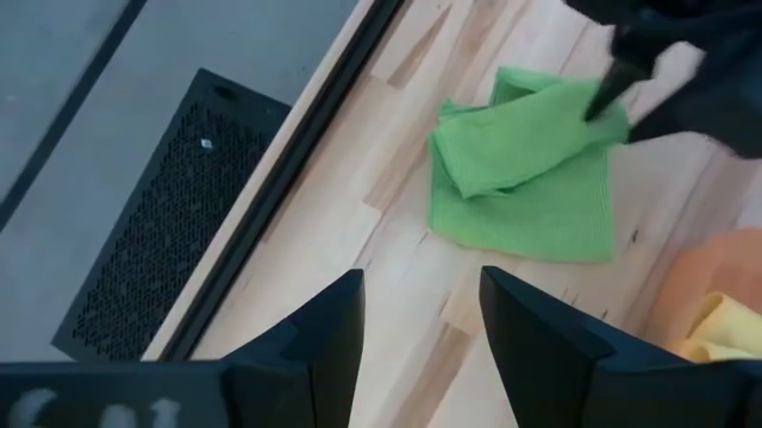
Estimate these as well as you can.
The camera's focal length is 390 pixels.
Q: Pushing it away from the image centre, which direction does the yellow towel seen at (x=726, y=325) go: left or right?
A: Right.
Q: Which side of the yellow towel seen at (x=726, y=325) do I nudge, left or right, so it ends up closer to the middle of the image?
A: Right.
